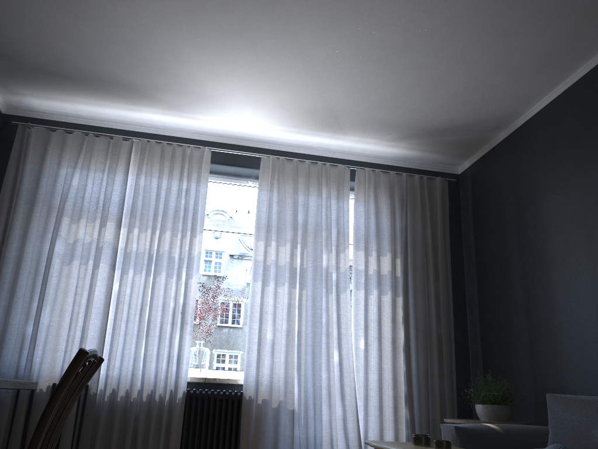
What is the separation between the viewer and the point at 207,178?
452 cm

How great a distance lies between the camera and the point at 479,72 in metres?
3.74

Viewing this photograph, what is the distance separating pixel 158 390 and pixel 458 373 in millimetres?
2606

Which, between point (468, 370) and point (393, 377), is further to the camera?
point (468, 370)

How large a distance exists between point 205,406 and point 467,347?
2.41 meters

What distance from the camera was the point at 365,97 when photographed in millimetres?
4115

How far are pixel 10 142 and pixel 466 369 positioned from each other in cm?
446

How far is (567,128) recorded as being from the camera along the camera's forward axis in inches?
148

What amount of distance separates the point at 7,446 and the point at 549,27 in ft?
15.1

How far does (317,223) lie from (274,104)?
1.08 metres

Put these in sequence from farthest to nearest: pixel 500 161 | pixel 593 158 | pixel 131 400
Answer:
1. pixel 500 161
2. pixel 131 400
3. pixel 593 158

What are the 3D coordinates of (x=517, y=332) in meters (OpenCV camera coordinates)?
(1.72, 0.79, 4.09)

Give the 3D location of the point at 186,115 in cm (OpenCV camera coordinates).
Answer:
(-97, -102, 449)

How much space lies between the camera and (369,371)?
4.26 m

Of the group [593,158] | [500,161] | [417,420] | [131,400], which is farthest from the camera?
[500,161]

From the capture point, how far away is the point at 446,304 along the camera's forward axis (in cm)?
459

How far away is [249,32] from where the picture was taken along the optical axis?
11.3 feet

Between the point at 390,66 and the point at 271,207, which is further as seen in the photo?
the point at 271,207

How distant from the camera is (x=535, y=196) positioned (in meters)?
4.04

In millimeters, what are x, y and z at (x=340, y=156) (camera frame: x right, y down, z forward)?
(400, -735, 5029)

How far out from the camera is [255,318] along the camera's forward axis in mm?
4228

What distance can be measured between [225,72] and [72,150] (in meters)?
1.51

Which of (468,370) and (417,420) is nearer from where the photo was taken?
(417,420)
